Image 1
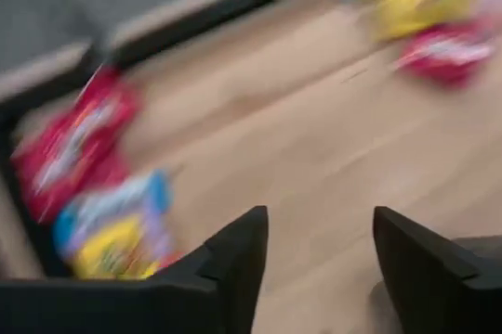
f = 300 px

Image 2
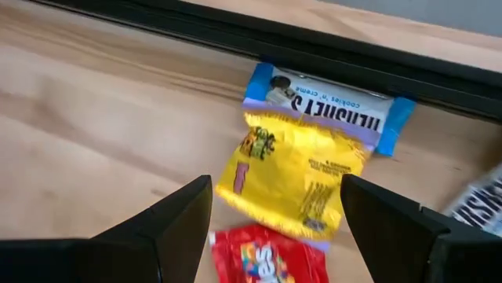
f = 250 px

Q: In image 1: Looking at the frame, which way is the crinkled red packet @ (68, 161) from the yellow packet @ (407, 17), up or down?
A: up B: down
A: B
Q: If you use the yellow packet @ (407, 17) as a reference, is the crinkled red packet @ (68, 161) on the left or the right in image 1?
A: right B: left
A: B
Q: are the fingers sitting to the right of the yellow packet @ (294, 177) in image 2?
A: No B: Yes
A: A
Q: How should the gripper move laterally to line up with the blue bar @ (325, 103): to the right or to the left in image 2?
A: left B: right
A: B
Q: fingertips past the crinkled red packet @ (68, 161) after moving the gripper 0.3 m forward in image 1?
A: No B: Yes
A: B
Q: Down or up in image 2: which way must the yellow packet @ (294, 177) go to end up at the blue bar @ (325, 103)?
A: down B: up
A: B
